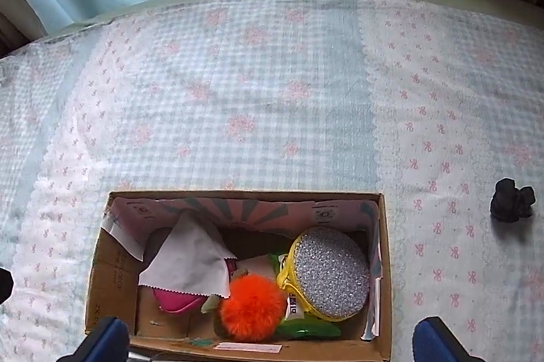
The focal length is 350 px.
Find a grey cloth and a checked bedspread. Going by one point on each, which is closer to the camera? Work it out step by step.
Grey cloth: at (191, 261), depth ≈ 39.7 cm
Checked bedspread: at (239, 109), depth ≈ 52.4 cm
Compare the depths: 39.7 < 52.4
Answer: grey cloth
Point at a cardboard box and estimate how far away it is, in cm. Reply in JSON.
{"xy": [110, 284], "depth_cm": 38.2}
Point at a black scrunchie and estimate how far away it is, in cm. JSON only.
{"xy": [513, 200], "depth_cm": 36.1}
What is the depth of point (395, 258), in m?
0.411
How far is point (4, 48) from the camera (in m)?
0.854
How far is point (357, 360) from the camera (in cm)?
28.6
